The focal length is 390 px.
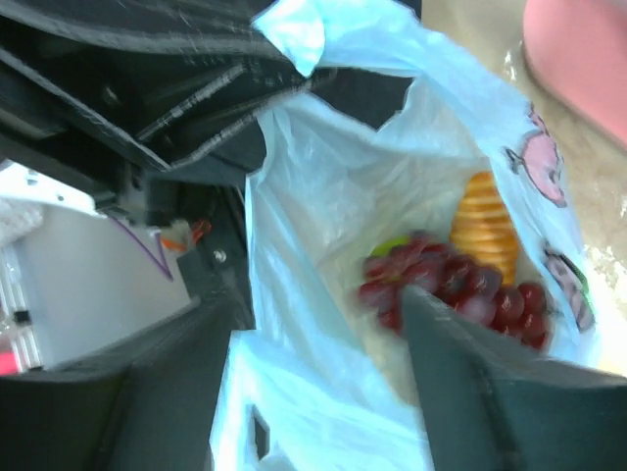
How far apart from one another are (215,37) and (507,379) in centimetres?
12.1

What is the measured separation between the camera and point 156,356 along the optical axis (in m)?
0.076

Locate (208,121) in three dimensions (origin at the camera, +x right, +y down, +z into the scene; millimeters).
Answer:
(-45, -48, 154)

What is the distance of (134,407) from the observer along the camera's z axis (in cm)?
6.6

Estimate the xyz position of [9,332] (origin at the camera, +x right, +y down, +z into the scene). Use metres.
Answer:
(-0.573, 0.166, 0.698)

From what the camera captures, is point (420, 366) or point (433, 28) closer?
point (420, 366)

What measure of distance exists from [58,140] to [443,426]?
0.144 metres

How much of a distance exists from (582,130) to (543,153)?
184mm

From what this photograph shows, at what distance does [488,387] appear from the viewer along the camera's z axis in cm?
6.9

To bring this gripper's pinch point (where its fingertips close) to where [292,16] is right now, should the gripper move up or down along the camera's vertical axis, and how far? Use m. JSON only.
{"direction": "up", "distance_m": 0.091}

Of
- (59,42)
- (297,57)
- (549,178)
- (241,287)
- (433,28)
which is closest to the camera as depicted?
(59,42)

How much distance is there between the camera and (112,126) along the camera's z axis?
0.127 metres

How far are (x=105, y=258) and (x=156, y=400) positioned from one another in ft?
2.071

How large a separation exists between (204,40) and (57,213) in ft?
2.317

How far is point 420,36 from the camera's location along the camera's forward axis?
153mm

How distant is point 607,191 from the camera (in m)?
0.335

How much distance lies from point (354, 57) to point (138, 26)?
7.3 cm

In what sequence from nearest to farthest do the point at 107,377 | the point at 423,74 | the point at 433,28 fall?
the point at 107,377, the point at 423,74, the point at 433,28

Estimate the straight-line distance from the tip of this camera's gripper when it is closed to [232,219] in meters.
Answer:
0.374

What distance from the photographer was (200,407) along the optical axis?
101 millimetres

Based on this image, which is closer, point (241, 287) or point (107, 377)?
point (107, 377)

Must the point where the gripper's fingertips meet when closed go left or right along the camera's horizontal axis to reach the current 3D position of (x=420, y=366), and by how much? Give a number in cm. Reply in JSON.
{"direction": "right", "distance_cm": 3.1}

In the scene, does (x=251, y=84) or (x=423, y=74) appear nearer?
(x=251, y=84)

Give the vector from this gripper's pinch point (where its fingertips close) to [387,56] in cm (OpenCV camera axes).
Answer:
(2.7, -9.0, 0.0)

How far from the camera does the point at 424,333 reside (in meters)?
0.110

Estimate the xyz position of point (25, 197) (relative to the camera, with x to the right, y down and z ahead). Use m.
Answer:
(-0.276, -0.041, 0.356)

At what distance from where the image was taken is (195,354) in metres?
0.097
